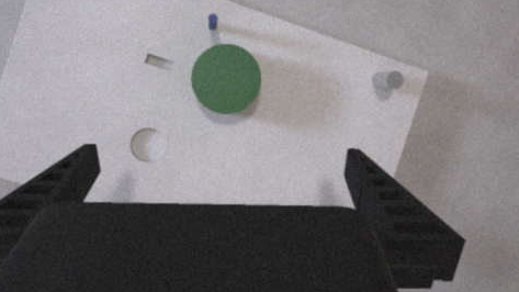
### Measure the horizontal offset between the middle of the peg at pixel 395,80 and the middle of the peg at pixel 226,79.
0.08 metres

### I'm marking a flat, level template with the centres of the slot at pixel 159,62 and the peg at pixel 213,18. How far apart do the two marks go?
0.03 metres

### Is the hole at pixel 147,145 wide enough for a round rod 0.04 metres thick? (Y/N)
N

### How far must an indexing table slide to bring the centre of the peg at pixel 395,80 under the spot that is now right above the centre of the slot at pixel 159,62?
0.12 metres

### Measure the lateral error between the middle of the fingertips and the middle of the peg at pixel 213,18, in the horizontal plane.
0.06 metres

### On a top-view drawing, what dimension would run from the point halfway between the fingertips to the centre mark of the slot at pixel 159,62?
0.05 metres

